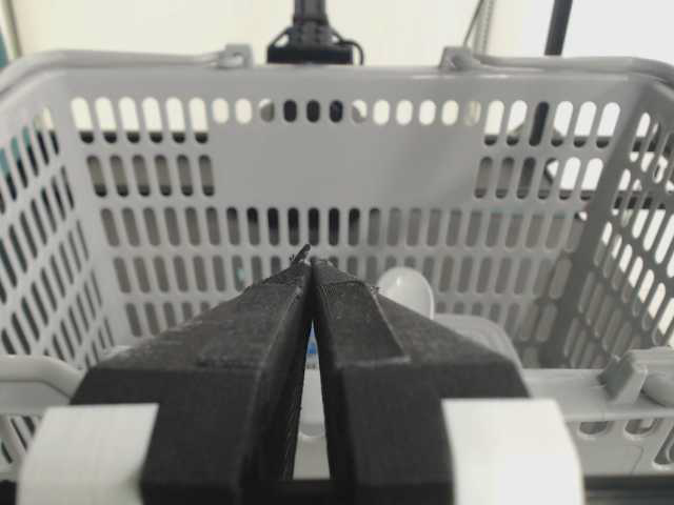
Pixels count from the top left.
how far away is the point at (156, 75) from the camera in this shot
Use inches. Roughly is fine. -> 14
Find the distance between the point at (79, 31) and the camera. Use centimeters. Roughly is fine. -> 100
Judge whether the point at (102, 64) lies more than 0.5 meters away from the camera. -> no
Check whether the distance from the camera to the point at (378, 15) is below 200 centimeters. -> yes
